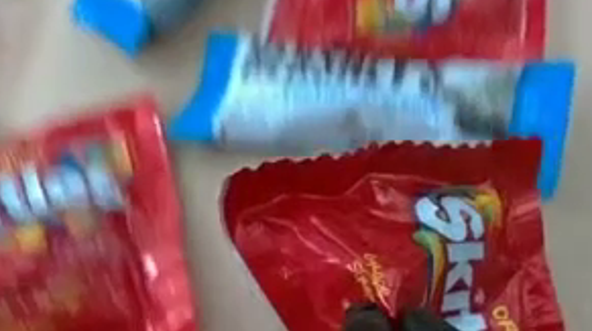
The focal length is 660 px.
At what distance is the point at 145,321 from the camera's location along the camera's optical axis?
0.150 metres

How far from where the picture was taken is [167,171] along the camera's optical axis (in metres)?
0.167

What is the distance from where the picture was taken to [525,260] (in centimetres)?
12.7

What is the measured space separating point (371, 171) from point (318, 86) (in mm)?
45

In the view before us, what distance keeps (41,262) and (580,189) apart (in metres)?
0.125

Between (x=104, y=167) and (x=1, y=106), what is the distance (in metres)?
0.042

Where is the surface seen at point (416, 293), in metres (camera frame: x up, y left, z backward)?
(-0.022, -0.021, -0.111)

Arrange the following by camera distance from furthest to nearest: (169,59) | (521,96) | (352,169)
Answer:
(169,59) > (521,96) > (352,169)

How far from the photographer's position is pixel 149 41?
0.186 m

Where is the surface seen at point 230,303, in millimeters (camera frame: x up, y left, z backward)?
(-33, 15, -154)

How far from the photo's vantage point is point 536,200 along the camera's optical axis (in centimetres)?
13.1

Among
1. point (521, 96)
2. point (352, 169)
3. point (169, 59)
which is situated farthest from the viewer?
point (169, 59)

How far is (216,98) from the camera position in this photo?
168 millimetres

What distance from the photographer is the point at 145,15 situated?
0.176 m

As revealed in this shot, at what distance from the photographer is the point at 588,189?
0.501 ft

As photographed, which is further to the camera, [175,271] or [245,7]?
[245,7]

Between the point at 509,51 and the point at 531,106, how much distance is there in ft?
0.064

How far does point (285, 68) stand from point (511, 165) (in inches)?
2.43

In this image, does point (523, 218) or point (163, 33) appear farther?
point (163, 33)

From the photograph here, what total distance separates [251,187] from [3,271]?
6.8 centimetres

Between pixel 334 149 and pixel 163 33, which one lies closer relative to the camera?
pixel 334 149

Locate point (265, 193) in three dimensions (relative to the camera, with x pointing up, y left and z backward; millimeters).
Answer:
(-5, 5, -113)

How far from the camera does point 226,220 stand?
113 millimetres
